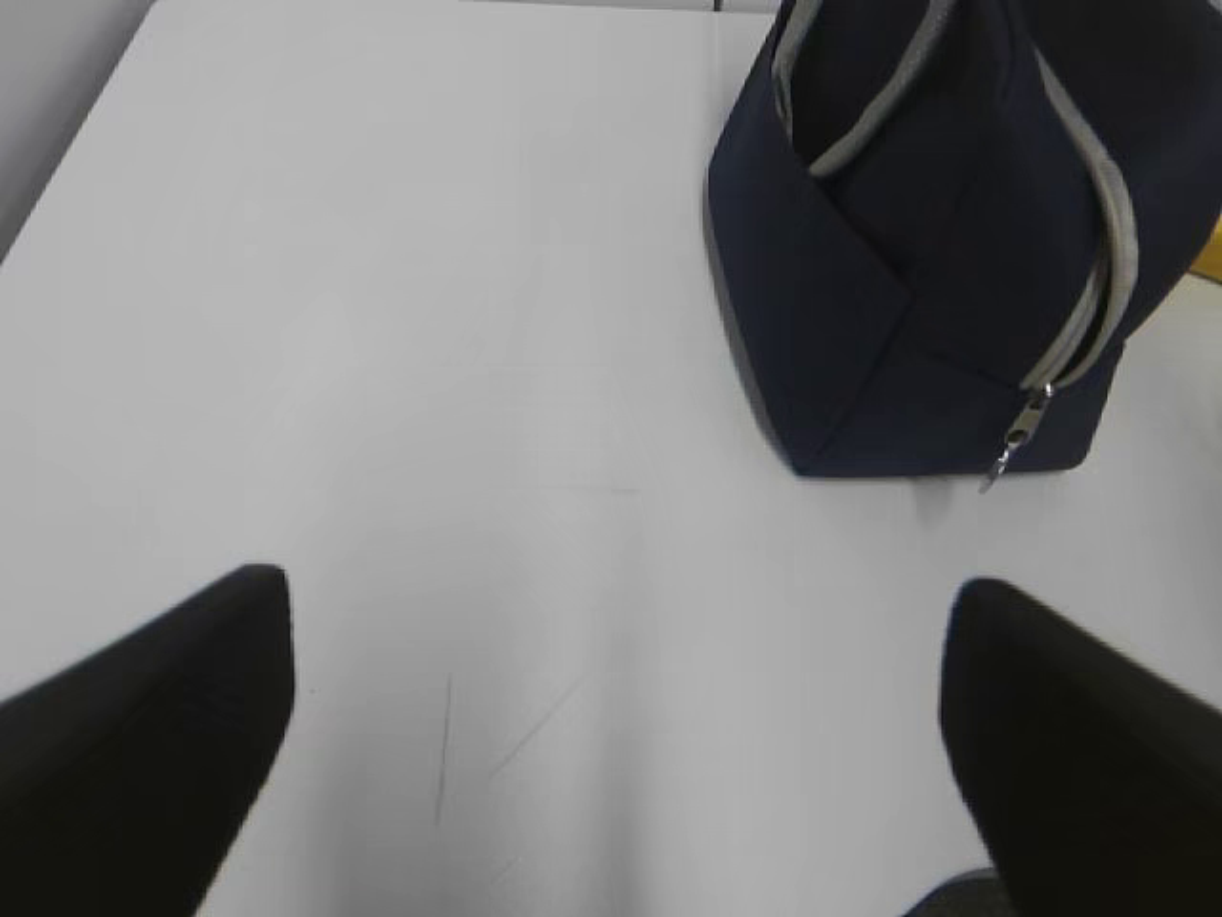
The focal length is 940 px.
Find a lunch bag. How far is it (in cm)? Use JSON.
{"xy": [917, 249], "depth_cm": 29.3}
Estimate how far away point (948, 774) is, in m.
0.287
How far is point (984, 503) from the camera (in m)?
0.351
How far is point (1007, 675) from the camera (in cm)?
10.4
